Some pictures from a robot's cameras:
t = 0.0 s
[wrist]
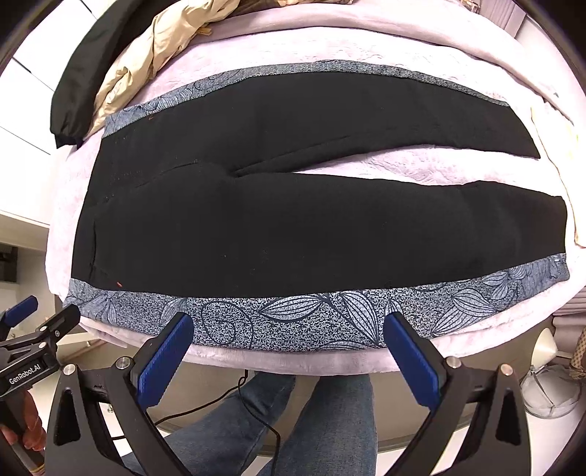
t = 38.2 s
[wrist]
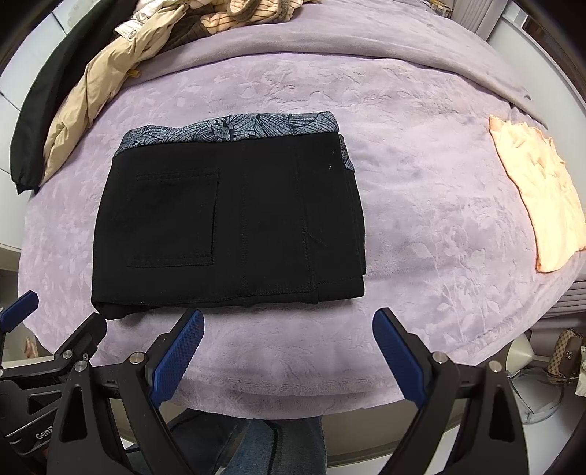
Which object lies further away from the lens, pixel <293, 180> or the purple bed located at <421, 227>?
purple bed located at <421, 227>
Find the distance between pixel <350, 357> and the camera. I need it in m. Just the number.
0.202
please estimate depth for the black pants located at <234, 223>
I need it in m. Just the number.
0.189
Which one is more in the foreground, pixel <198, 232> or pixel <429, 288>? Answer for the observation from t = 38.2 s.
pixel <198, 232>
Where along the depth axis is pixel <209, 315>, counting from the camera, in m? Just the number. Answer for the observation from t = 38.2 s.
0.218
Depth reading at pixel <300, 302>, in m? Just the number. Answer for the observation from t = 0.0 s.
0.177
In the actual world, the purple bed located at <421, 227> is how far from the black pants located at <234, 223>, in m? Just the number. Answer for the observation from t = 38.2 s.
0.205
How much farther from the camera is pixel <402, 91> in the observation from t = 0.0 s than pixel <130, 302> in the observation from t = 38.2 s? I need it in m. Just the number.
0.051
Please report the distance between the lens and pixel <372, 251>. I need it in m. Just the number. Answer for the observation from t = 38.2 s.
0.229
